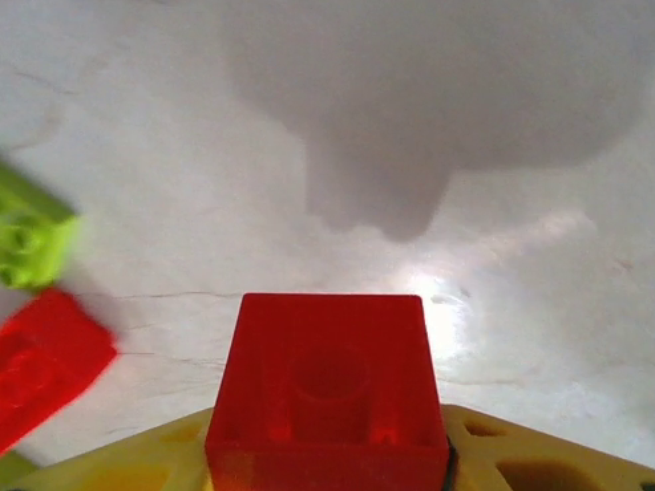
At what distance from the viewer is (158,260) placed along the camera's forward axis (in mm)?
158

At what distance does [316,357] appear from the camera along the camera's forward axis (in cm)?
8.1

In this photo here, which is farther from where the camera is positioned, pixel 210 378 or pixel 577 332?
pixel 210 378

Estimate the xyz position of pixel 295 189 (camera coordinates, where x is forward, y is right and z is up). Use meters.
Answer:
(0.138, -0.008, 0.015)

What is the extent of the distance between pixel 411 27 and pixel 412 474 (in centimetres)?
9.1

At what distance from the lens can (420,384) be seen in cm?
7.7

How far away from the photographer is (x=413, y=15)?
11.3cm

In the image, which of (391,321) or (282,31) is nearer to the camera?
(391,321)

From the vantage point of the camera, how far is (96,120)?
0.465 ft

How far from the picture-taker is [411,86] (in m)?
0.120

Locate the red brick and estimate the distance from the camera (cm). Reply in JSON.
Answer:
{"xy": [327, 382], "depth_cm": 8.0}

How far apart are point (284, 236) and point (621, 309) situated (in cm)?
9.0

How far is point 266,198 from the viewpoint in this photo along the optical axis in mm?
141

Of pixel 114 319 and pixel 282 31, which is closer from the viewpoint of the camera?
pixel 282 31

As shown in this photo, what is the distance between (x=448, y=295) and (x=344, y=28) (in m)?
0.073

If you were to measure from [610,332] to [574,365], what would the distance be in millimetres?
14

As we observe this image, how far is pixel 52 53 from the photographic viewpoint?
136 millimetres

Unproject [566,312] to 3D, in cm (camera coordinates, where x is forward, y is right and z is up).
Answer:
(13.7, 6.3, -1.8)
